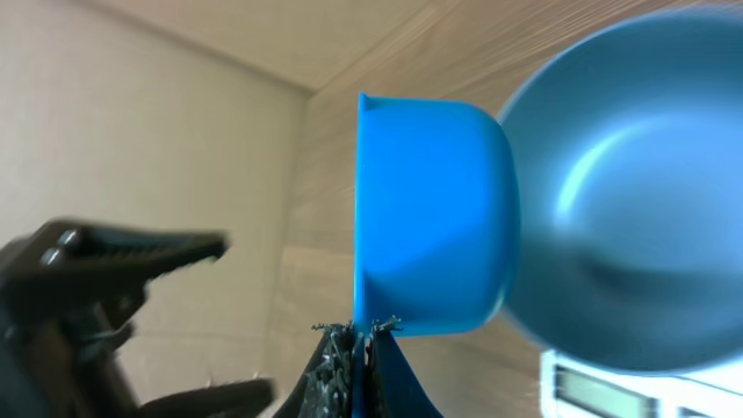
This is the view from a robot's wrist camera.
The blue scoop is approximately 4.2 centimetres in width.
Measured along its longest side, the blue scoop is about 6.5 centimetres.
Going straight from the blue scoop located at (x=437, y=193) to the scale located at (x=586, y=393) covers 23.1 centimetres.
